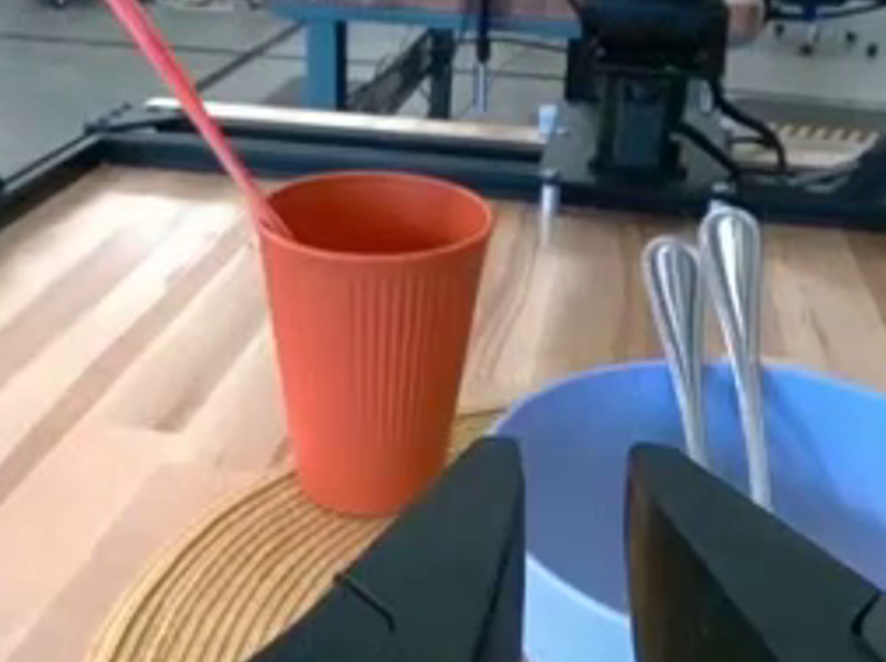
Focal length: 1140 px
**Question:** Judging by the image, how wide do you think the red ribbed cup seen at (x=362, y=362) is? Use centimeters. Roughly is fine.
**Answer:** 7cm.

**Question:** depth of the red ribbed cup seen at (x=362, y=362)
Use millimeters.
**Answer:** 388mm.

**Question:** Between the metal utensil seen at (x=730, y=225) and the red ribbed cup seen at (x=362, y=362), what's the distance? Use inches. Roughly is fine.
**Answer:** 5in.

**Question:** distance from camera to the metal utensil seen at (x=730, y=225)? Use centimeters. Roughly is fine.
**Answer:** 40cm.

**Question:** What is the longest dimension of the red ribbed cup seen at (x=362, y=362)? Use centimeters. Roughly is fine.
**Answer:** 13cm.

